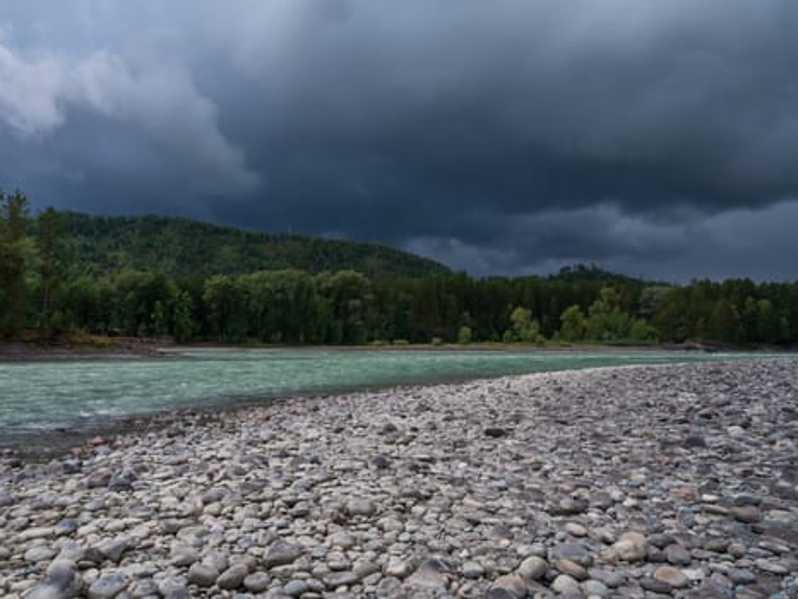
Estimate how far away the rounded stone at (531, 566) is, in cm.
430.1
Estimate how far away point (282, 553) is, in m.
4.613
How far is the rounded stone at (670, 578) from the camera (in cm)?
418.4
